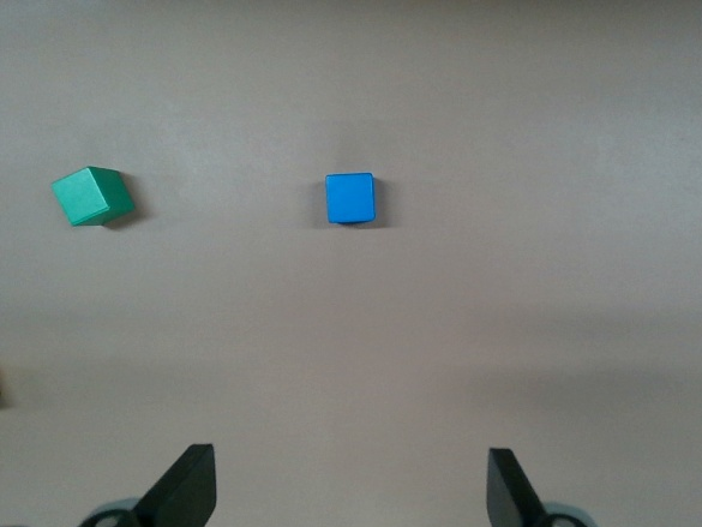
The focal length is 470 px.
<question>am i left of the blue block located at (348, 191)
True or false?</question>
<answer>false</answer>
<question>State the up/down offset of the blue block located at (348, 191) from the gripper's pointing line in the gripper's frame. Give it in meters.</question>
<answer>0.123 up</answer>
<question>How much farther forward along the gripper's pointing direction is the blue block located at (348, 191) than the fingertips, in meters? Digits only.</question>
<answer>0.321</answer>
